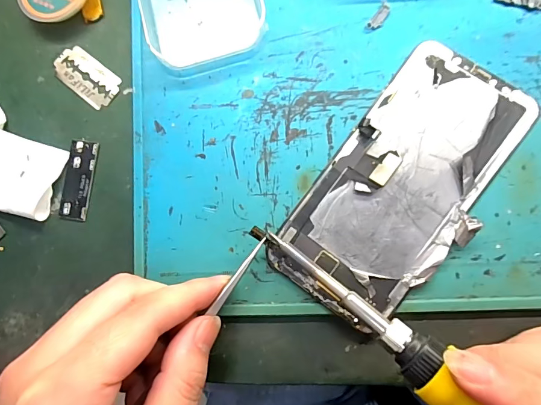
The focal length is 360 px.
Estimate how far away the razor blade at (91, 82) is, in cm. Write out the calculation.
Endpoints: (59, 54), (114, 99)
Physical size ~ 4.0 cm
Size in pixels = sqrt((114 - 59)**2 + (99 - 54)**2) = 71 px
Distance = focal length * physical size / size in pixels = 360 * 4.0 / 71 = 20.3 cm
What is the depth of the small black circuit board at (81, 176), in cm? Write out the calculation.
Endpoints: (86, 141), (70, 221)
Physical size ~ 4.5 cm
Size in pixels = sqrt((86 - 70)**2 + (221 - 141)**2) = 82 px
Distance = focal length * physical size / size in pixels = 360 * 4.5 / 82 = 19.8 cm
